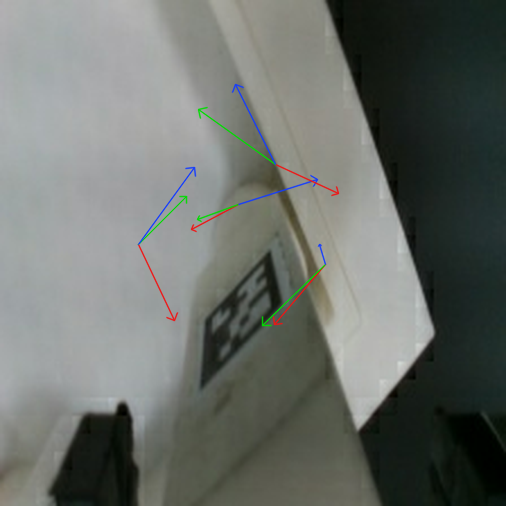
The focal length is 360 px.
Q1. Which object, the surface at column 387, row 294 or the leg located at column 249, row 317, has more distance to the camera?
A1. the surface at column 387, row 294

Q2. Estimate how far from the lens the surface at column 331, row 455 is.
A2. about 5.1 centimeters

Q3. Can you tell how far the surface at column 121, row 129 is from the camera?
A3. about 12.7 centimeters

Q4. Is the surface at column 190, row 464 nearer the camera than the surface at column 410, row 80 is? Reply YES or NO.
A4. YES

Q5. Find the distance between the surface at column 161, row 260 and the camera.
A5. about 13.7 centimeters

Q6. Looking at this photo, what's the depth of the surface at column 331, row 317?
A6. about 12.0 centimeters

